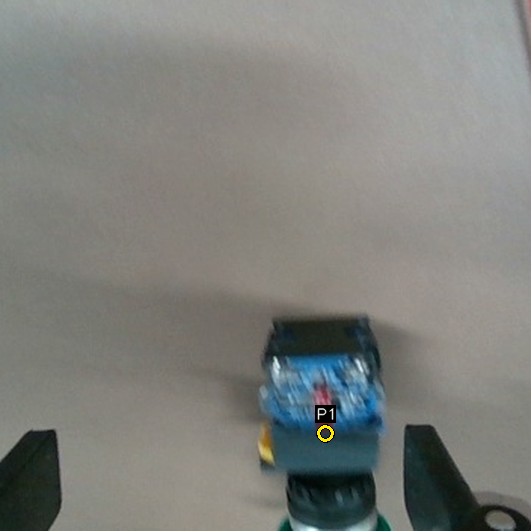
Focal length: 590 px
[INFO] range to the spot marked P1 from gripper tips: 29 millimetres
